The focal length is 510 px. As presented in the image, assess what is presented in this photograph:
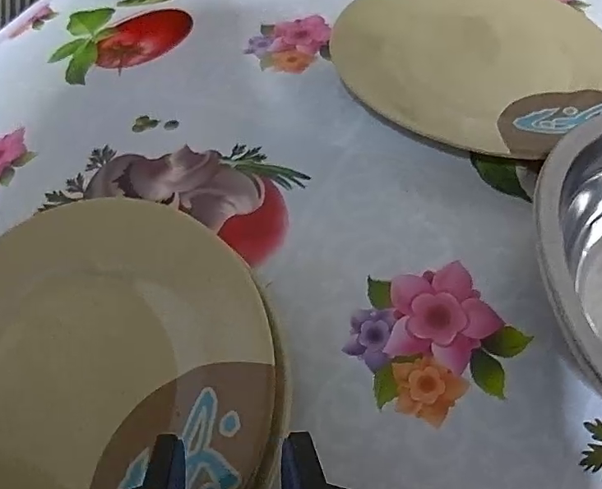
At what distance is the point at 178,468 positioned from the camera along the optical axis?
9.9 cm

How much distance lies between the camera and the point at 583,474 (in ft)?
0.418

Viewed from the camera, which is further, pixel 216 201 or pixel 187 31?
pixel 187 31

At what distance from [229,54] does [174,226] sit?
149 mm

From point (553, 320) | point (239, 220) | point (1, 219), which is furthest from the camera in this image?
point (1, 219)

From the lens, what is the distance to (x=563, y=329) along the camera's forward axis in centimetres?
11.9

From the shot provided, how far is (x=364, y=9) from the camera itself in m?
0.245

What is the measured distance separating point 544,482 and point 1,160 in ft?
0.966

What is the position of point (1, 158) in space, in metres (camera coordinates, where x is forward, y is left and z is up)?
(0.248, 0.166, 0.055)

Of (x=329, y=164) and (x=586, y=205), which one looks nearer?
(x=586, y=205)

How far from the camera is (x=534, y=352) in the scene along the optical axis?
152mm

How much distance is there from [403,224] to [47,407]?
5.48 inches

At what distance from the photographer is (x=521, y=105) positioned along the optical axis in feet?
0.668

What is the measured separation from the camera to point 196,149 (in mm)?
222

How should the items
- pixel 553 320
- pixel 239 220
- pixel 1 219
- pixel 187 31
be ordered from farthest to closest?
1. pixel 187 31
2. pixel 1 219
3. pixel 239 220
4. pixel 553 320

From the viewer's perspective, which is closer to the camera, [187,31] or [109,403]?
[109,403]

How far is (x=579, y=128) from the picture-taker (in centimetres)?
15.4

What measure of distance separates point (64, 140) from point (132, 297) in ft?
0.457

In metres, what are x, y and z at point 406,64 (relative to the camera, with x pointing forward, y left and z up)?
(0.228, -0.052, 0.086)

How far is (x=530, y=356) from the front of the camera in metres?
0.151

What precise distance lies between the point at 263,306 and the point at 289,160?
9.5 centimetres

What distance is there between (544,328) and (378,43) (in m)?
0.152

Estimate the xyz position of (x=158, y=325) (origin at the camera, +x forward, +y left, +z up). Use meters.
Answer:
(0.144, 0.042, -0.024)
